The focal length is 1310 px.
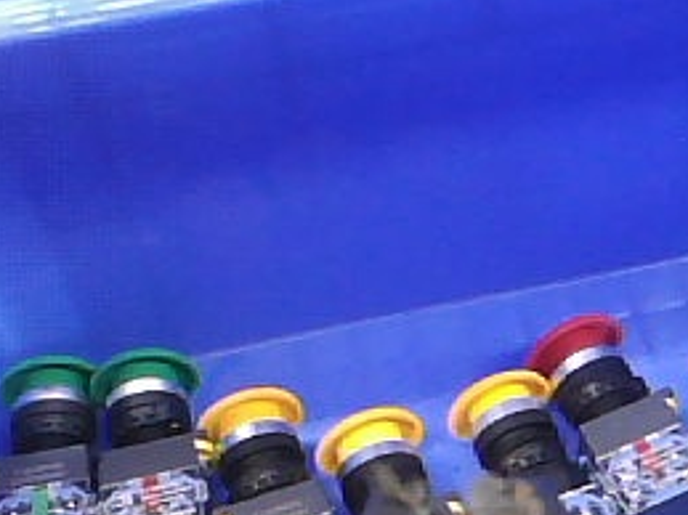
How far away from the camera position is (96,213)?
1.462 feet

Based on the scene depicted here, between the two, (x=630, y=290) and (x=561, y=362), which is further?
(x=630, y=290)

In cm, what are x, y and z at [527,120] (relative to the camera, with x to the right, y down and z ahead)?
(6.2, -4.7, 44.3)

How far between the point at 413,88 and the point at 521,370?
0.12 metres

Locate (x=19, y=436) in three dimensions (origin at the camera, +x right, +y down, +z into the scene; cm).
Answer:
(-10.9, 6.1, 45.4)

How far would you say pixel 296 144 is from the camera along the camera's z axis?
1.433 ft

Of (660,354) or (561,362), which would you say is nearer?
(561,362)

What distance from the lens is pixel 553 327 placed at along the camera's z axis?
1.609ft

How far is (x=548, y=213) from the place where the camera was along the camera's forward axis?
18.72 inches

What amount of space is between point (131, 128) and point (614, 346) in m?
0.18

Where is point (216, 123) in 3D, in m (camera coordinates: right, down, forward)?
(-0.041, -0.043, 0.426)

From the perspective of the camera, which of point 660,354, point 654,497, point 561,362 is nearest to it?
point 654,497

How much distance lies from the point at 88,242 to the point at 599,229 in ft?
0.61

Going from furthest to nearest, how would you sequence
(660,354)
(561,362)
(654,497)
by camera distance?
(660,354) → (561,362) → (654,497)

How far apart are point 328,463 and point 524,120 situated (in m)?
0.13

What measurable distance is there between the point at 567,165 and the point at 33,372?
0.657 feet

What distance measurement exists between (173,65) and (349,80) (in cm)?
5.5

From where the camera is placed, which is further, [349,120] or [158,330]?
[158,330]

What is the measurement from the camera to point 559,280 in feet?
1.64

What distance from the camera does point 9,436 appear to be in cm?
46.3

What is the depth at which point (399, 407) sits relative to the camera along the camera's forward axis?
1.425 ft

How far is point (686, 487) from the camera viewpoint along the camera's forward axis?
1.346ft

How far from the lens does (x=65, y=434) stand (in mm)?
451
